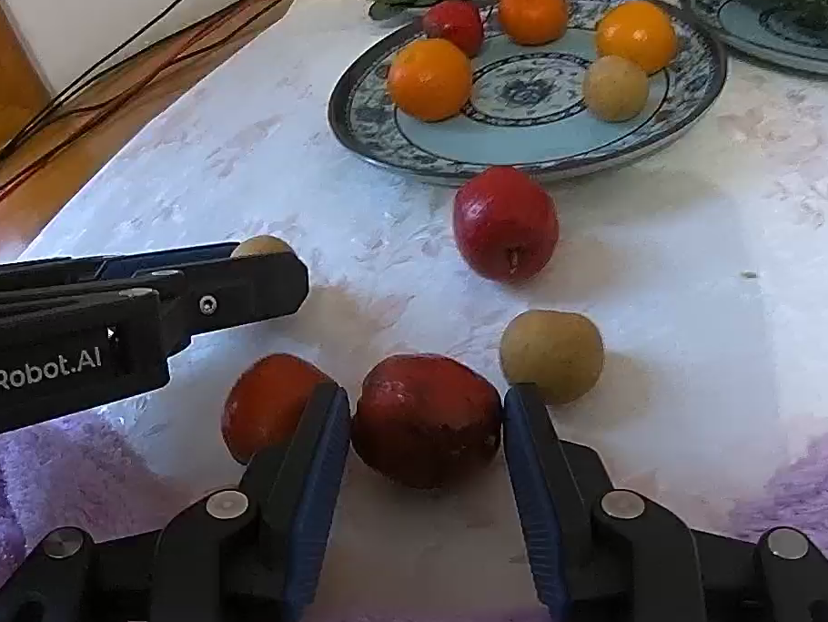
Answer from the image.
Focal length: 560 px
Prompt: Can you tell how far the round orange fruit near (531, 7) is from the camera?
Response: 25.1 cm

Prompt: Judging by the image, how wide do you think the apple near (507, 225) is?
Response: 2.9 cm

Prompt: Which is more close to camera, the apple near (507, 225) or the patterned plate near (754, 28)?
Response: the apple

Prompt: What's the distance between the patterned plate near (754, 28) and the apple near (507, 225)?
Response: 20.5 cm

